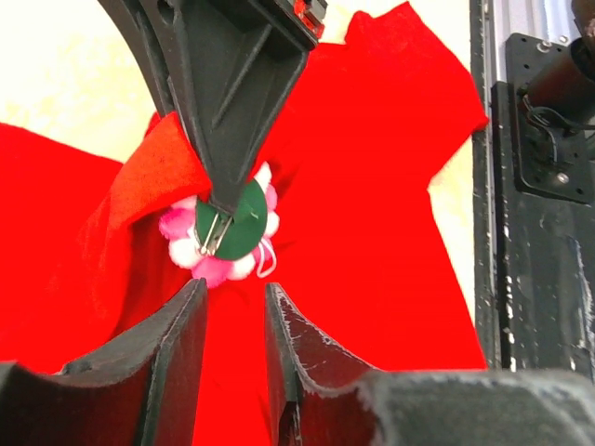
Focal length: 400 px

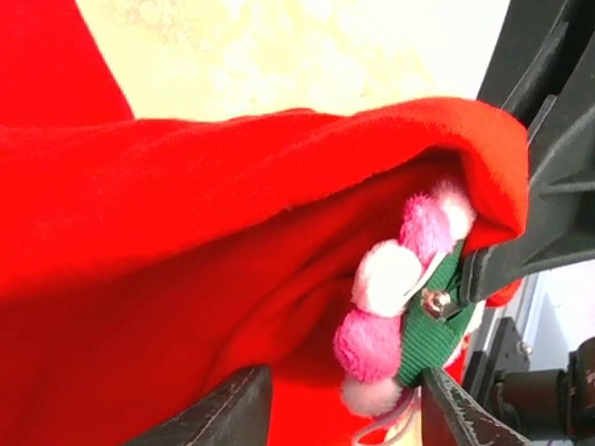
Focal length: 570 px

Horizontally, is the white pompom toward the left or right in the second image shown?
Right.
